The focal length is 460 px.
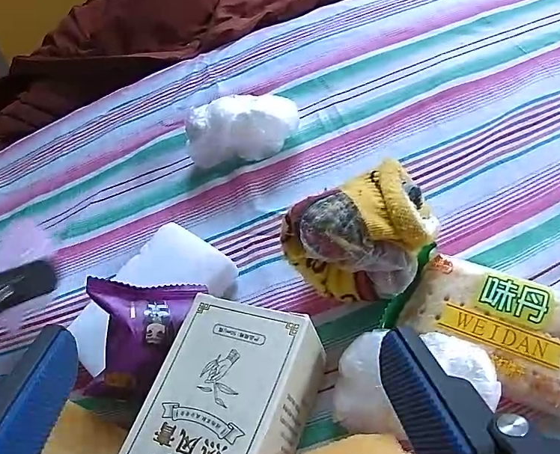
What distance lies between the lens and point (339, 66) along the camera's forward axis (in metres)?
0.334

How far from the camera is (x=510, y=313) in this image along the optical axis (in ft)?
0.587

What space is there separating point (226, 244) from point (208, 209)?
0.033 meters

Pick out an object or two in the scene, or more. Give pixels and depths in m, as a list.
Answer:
- green-edged WEIDAN biscuit pack (513,339): 0.172 m
- crumpled white tissue wad (237,129): 0.283 m
- balled white plastic bag (357,384): 0.176 m
- maroon jacket (146,25): 0.468 m

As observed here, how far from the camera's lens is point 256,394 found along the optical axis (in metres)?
0.160

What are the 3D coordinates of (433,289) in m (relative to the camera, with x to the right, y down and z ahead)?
(0.069, 0.028, 0.199)

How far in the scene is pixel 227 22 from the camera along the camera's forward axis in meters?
0.441

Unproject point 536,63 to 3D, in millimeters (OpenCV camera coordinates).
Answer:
(188, -113, 280)

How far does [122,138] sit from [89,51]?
0.200 metres

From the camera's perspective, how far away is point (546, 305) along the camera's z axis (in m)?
0.174

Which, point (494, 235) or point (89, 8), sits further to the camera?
point (89, 8)

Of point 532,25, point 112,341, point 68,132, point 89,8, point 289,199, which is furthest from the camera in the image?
point 89,8

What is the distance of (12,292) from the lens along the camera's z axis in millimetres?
196

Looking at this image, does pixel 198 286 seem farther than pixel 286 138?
No

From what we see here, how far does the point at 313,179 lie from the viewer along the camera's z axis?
28.0 cm

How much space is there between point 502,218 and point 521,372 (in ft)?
0.298

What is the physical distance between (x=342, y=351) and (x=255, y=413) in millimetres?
69

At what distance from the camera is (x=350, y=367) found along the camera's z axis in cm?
18.2
